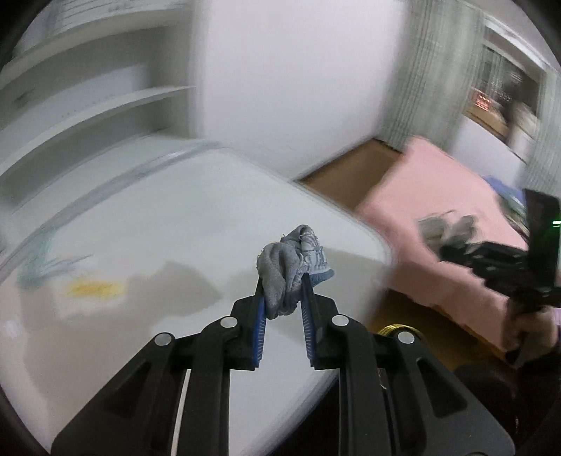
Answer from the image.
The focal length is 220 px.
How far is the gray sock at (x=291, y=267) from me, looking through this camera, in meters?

around 0.113 m

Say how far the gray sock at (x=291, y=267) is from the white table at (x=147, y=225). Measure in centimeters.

around 22.2 cm

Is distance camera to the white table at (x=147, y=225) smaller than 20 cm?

no

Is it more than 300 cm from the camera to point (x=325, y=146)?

no

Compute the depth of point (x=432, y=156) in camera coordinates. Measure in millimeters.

around 1458 mm

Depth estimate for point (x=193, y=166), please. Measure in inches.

around 13.8 in

